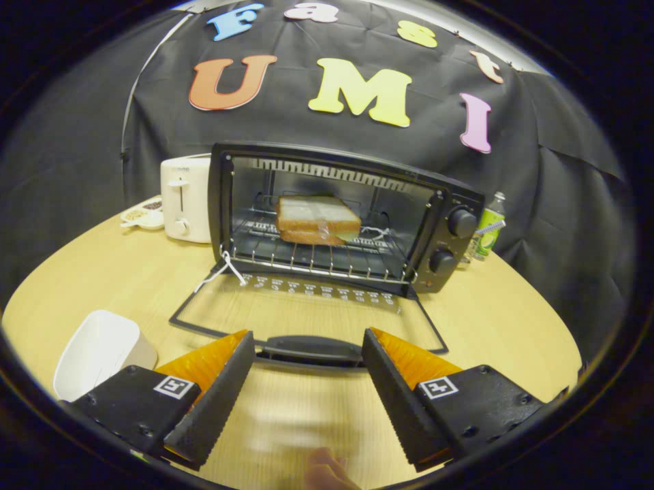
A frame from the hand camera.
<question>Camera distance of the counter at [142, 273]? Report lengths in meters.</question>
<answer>0.234</answer>
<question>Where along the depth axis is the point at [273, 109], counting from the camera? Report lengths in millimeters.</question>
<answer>582</answer>
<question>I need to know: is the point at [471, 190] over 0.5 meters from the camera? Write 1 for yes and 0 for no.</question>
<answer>0</answer>
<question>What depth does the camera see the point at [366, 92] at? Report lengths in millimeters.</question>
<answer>579</answer>
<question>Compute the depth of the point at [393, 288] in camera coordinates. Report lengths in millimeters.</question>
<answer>303</answer>
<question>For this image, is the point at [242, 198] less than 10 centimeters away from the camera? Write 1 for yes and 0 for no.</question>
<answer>0</answer>
